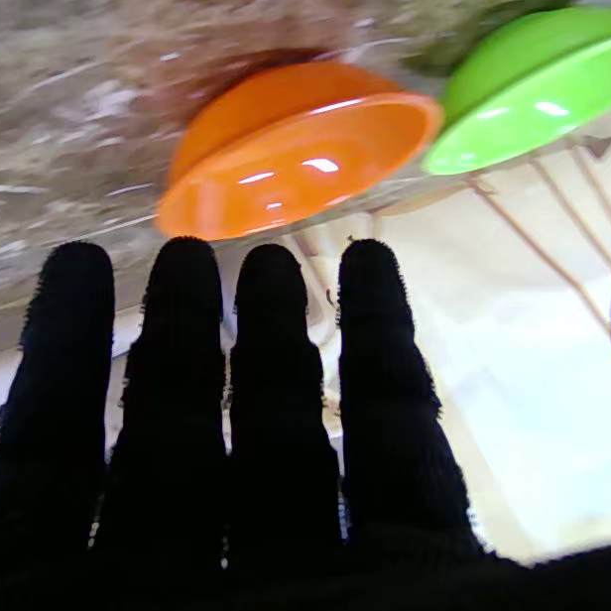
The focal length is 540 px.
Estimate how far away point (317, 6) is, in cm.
22.5
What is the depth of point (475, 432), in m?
0.555
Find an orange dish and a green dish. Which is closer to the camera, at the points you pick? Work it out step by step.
Orange dish: pixel (270, 178), depth: about 30.6 cm
Green dish: pixel (565, 63), depth: about 25.8 cm
Depths: 25.8 < 30.6
Closer: green dish
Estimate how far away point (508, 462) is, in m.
0.548
